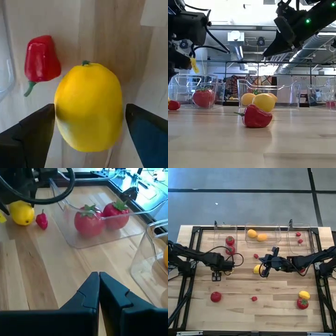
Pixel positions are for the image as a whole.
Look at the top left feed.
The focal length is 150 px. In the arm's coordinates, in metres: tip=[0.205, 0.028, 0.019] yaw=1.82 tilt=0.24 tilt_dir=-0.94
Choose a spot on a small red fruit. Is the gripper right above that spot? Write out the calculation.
Small red fruit: at (41, 59)
Where the gripper would land: (92, 111)
Gap right in the image ≈ -0.040 m
Gap up in the image ≈ 0.034 m
Image right, in the arm's axes = (cos(yaw), sin(yaw)) = (cos(1.82), sin(1.82)) = (-0.247, 0.969)
Image up, in the arm's axes = (-sin(yaw), cos(yaw)) = (-0.969, -0.247)
Move = gap right × image right + gap up × image up = -0.040 × (-0.247, 0.969) + 0.034 × (-0.969, -0.247) = (-0.023, -0.047) m
Goal = tip + move = (0.205, 0.028) + (-0.023, -0.047) = (0.182, -0.019) m
Length of the move = √((-0.023)² + (-0.047)²) = 0.052 m
Lined up (within 0.02 m)? 0.052 ≥ 0.02, so no
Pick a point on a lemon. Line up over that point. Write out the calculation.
Lemon: at (88, 107)
Where the gripper would land: (92, 111)
Gap right in the image ≈ -0.001 m
Gap up in the image ≈ 0.012 m
Image right, in the arm's axes = (cos(yaw), sin(yaw)) = (cos(1.82), sin(1.82)) = (-0.247, 0.969)
Image up, in the arm's axes = (-sin(yaw), cos(yaw)) = (-0.969, -0.247)
Move = gap right × image right + gap up × image up = -0.001 × (-0.247, 0.969) + 0.012 × (-0.969, -0.247) = (-0.011, -0.004) m
Goal = tip + move = (0.205, 0.028) + (-0.011, -0.004) = (0.194, 0.024) m
Length of the move = √((-0.011)² + (-0.004)²) = 0.012 m
Lined up before the move (within 0.02 m)? 0.012 < 0.02, so yes
